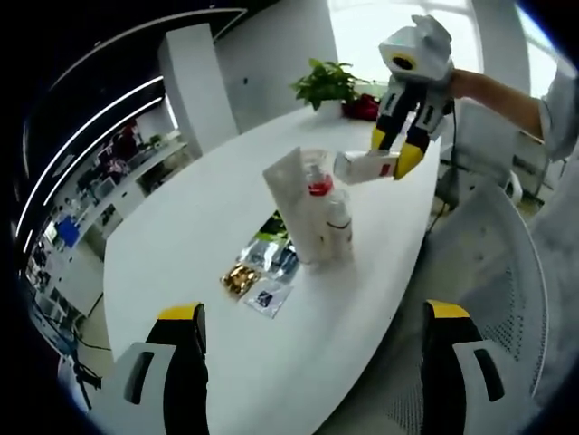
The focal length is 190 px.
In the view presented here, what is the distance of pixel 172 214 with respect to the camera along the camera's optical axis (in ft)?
1.777

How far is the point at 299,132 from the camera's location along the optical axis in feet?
2.830

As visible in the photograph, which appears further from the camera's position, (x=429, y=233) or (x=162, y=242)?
(x=162, y=242)

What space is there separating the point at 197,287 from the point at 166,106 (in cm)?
576.1

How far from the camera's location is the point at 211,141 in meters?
2.303

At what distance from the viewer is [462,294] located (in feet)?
0.535

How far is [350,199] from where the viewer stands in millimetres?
414

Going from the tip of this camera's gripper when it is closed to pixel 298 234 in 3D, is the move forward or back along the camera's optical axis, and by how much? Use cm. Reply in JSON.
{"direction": "forward", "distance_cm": 10.8}

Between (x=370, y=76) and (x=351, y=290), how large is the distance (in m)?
2.290

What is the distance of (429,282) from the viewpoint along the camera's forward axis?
23.1 centimetres

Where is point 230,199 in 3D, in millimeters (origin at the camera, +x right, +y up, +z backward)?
(-224, 67, -514)

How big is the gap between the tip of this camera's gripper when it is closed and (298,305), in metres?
0.155

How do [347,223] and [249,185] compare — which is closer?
[347,223]

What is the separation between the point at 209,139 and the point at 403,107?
9.104ft

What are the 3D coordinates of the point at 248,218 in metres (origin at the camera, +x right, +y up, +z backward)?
(-0.140, 0.010, -0.432)

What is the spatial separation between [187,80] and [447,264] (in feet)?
9.533

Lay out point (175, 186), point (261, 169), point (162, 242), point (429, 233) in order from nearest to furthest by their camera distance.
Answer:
point (429, 233), point (162, 242), point (261, 169), point (175, 186)

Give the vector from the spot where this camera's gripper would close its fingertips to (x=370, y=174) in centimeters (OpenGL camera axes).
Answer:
(6.5, 9.9, -5.7)

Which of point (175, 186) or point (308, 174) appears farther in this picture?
point (175, 186)

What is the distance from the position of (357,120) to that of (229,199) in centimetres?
77.3

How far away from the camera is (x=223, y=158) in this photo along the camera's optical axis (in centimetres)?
83.0

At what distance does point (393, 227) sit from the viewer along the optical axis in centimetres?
33.4

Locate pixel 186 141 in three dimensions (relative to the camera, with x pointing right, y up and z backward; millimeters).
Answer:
(-1796, 1199, -2225)

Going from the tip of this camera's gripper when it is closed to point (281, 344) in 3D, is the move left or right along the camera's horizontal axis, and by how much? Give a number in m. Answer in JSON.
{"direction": "left", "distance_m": 0.034}

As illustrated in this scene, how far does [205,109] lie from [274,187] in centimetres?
274.5

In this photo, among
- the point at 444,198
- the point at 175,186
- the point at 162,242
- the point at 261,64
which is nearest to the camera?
the point at 162,242

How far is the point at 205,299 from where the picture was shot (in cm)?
29.0
